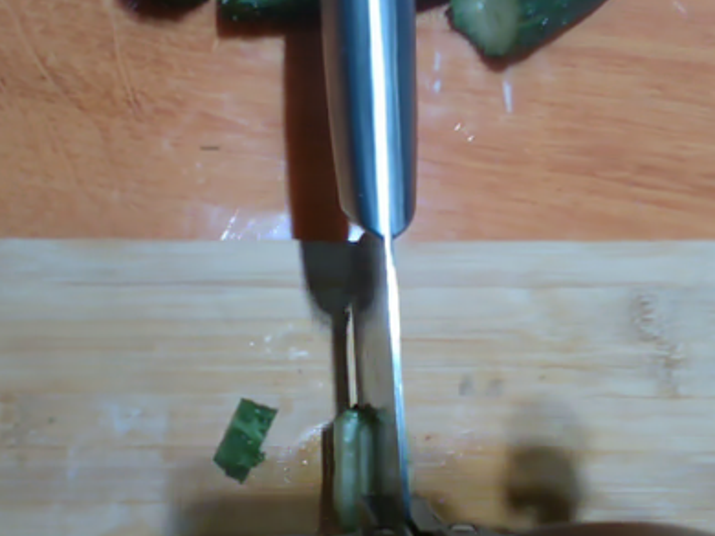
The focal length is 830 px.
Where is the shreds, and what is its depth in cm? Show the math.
Location: (244, 439)
Opposite edges: (230, 475), (263, 404)
Span in pixels = √((263 - 230)² + (475 - 404)²) = 78 px
Real span ≈ 2.7 cm
Distance from the camera = focal length · real span / span in pixels = 830 · 2.7 / 78 = 28.7 cm
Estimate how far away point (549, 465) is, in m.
0.29
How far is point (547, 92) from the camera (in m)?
0.31
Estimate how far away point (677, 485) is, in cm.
28.7
